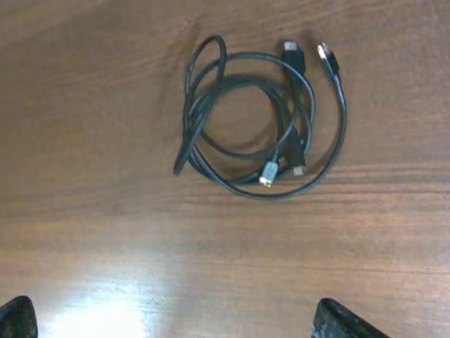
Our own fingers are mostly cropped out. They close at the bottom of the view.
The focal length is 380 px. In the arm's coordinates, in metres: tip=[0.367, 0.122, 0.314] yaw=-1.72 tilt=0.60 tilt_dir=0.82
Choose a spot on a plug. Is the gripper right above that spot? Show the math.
Plug: pixel (272, 167)
Going straight down, the gripper lands at: (336, 193)
Offset right in the picture ≈ -0.060 m
Offset up in the picture ≈ 0.024 m
Picture right, in the arm's axes = (cos(yaw), sin(yaw)) = (cos(-1.72), sin(-1.72)) = (-0.149, -0.989)
Picture up, in the arm's axes = (-sin(yaw), cos(yaw)) = (0.989, -0.149)
Move = offset right × picture right + offset up × picture up = -0.060 × (-0.149, -0.989) + 0.024 × (0.989, -0.149) = (0.033, 0.056) m
New position = tip + move = (0.367, 0.122) + (0.033, 0.056) = (0.400, 0.178) m
Distance to move = √(0.033² + 0.056²) = 0.065 m
Lined up (within 0.02 m)? 0.065 ≥ 0.02, so no
